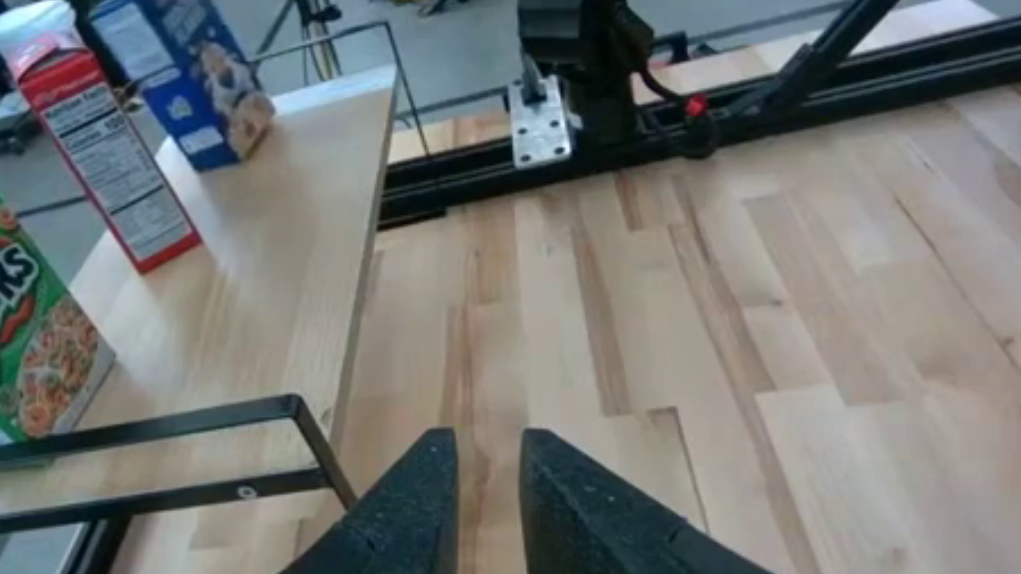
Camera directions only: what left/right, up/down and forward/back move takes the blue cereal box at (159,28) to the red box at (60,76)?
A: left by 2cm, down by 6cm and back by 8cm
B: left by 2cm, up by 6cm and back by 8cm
A: left by 2cm, down by 6cm and back by 8cm
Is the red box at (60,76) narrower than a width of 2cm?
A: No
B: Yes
A: No
